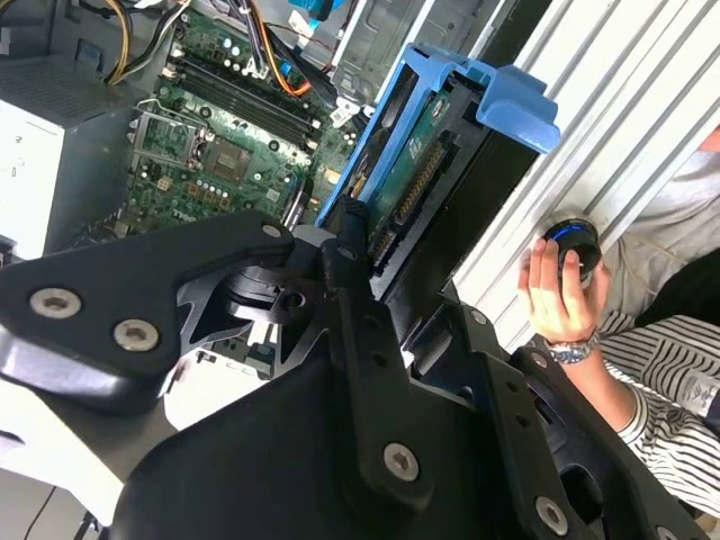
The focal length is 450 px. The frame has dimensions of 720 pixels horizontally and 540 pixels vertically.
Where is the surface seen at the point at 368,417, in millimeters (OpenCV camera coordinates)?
(2, 23, 68)

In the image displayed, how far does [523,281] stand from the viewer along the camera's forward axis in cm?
53.4

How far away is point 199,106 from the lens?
44.6 cm

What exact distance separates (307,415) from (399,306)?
6.2 centimetres

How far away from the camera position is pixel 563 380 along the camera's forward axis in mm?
113

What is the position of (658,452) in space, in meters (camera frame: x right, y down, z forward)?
(0.428, 0.263, 0.628)

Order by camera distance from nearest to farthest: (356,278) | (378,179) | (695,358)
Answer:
(356,278), (378,179), (695,358)

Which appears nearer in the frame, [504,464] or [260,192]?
[504,464]

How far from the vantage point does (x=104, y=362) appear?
60 mm

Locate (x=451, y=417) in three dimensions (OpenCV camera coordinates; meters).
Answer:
(0.018, 0.028, 0.084)

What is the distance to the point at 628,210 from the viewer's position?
518mm

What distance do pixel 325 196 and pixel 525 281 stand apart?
0.258m

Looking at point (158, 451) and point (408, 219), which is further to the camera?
point (408, 219)

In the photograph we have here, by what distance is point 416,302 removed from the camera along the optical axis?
129mm

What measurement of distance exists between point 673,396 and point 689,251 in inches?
9.83

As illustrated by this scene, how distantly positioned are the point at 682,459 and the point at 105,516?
76.4 centimetres

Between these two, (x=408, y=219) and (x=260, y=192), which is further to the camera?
(x=260, y=192)

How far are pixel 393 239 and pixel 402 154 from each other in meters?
0.037

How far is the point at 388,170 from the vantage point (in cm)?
15.4

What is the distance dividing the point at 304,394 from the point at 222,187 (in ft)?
1.472

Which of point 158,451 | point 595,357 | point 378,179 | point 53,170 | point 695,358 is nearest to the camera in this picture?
point 158,451

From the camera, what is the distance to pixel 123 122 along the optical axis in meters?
0.413

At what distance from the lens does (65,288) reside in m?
0.068
